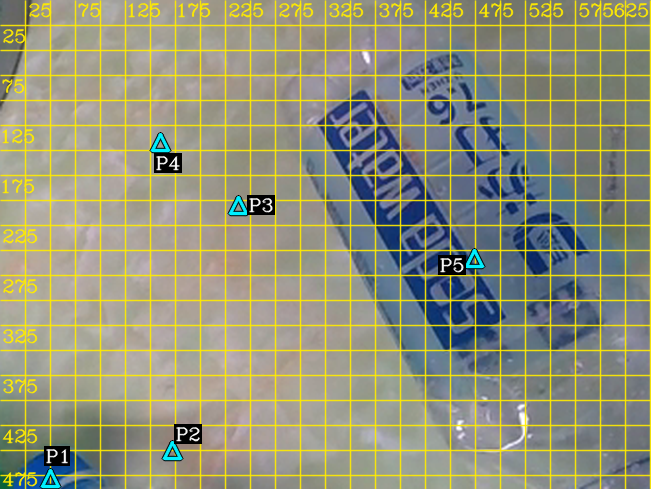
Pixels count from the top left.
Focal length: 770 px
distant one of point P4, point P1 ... point P4
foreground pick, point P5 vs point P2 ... point P5
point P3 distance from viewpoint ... 29 cm
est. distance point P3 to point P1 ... 12 cm
